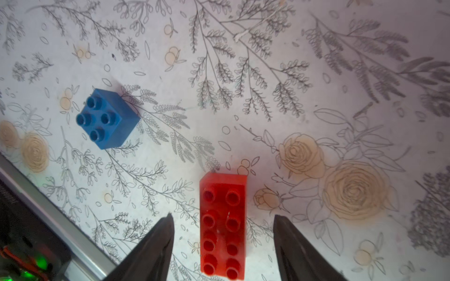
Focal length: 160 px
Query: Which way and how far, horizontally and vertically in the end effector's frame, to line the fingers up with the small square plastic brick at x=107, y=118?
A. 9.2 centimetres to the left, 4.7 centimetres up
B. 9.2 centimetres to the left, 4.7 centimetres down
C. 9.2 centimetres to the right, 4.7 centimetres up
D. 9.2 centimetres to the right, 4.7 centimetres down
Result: A
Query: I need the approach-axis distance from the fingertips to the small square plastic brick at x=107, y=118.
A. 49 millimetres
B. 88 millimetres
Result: A
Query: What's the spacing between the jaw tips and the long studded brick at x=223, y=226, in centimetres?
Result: 1.2 centimetres
